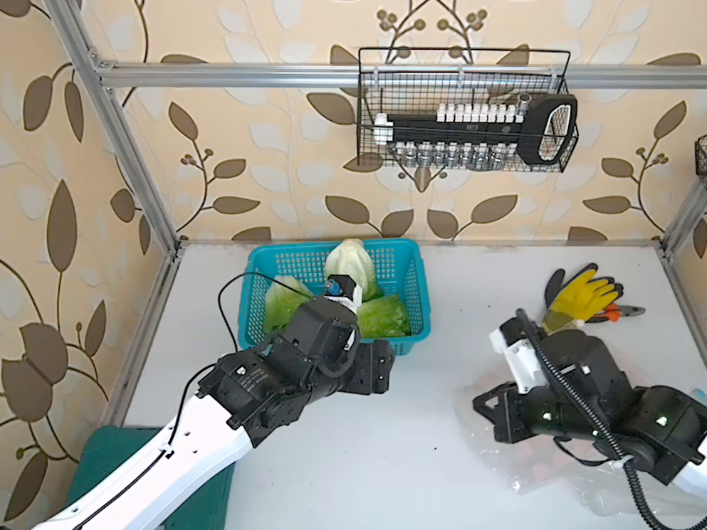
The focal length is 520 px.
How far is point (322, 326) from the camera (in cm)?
52.5
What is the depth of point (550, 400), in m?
0.60
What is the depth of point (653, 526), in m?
0.46
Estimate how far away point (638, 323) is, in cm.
107.8
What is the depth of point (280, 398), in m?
0.50
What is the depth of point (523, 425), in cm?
62.9
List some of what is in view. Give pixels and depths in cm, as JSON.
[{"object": "red handled pliers", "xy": [612, 312], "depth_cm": 107.8}]
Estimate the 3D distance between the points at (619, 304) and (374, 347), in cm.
68.0
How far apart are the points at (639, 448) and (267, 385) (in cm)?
35.5
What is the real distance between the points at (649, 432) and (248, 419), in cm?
36.9
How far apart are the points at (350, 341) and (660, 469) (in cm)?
36.0
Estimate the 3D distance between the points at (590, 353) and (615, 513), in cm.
45.8
